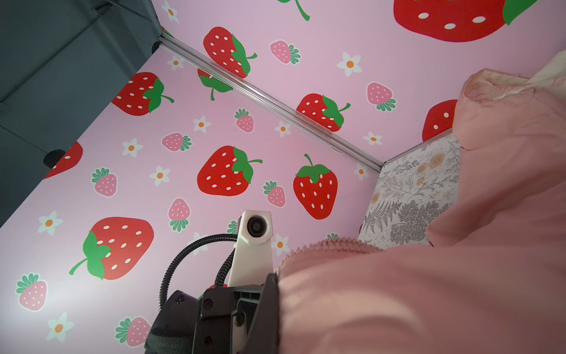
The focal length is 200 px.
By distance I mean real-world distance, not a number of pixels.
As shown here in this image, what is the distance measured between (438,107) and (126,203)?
92.9 centimetres

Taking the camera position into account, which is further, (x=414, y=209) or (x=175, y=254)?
(x=175, y=254)

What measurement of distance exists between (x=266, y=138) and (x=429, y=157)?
0.510m

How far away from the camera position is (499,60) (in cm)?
36.2

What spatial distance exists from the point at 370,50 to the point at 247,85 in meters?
0.462

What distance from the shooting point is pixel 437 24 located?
1.199ft

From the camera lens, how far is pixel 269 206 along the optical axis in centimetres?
69.9

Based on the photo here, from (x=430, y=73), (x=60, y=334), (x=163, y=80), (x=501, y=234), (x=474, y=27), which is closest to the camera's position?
(x=501, y=234)

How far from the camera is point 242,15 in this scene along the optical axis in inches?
21.75

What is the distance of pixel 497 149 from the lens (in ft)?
0.930

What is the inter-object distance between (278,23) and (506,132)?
51.0cm

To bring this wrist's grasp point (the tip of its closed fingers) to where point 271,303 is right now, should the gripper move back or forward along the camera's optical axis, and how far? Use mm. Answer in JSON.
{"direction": "back", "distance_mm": 19}

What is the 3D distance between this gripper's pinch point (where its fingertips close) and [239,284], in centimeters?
7.2

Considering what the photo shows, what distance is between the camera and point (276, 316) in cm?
7.1

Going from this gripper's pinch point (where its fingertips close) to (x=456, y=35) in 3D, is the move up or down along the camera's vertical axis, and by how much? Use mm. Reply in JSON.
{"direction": "up", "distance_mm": 287}

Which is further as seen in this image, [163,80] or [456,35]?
[163,80]

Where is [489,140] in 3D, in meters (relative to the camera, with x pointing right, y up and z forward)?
(0.316, 0.045, 0.298)

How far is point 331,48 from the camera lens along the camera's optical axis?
0.504 m

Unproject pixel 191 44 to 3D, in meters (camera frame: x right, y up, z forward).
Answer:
(-0.336, 0.460, 0.759)

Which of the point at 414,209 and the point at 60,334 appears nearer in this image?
the point at 414,209

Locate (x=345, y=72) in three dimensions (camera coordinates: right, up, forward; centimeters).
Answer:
(18.0, 25.4, 53.8)

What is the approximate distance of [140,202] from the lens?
644 millimetres

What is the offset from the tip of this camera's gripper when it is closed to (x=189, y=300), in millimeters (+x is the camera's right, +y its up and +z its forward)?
(-85, -64, 96)

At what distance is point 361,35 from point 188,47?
65.4cm

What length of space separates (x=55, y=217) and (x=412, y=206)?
39.70 inches

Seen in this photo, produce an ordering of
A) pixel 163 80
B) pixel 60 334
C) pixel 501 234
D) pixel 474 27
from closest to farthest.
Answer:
pixel 501 234 → pixel 474 27 → pixel 60 334 → pixel 163 80

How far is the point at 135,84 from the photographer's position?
739 millimetres
